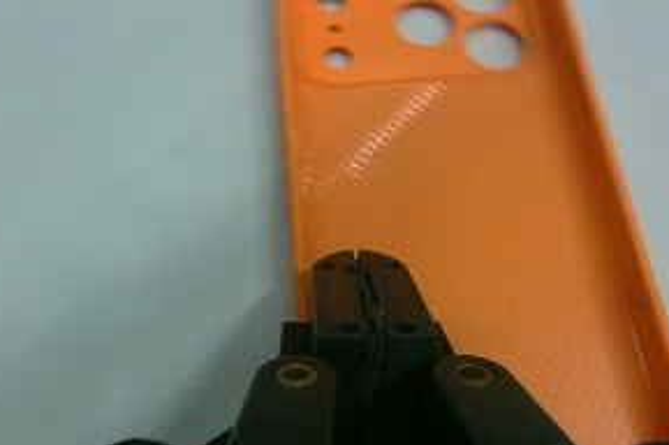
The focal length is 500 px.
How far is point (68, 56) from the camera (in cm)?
14.4
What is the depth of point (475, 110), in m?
0.131
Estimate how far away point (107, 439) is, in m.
0.107
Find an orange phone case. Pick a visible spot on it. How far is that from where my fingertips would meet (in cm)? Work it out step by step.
Where the fingertips would meet: at (350, 312), depth ~ 11.4 cm
Orange phone case: at (457, 174), depth ~ 12.1 cm
Ahead = object depth - fingertip depth = 12.1 - 11.4 = 0.7 cm
Right of the fingertips ~ 2.6 cm
Down from the fingertips ~ -3.2 cm
Distance = sqrt(ahead**2 + right**2 + down**2) = sqrt(0.7**2 + 2.6**2 + (-3.2)**2) = 4.2 cm
